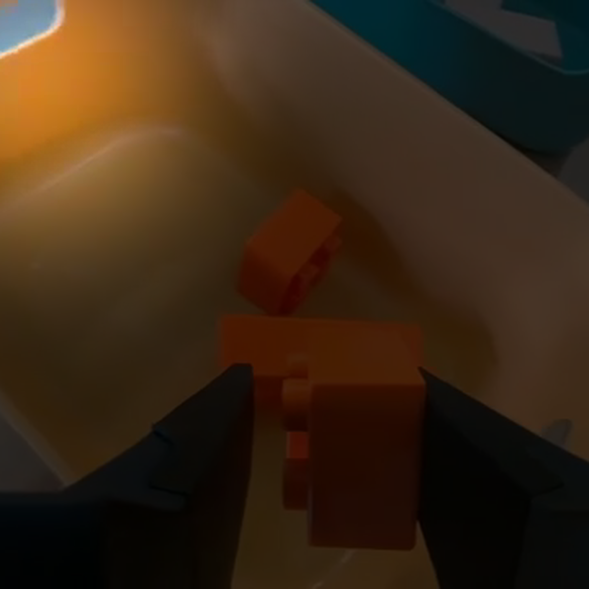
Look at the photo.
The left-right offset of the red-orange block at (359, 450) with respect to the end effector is 2 mm right.
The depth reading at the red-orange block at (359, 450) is 86 mm.
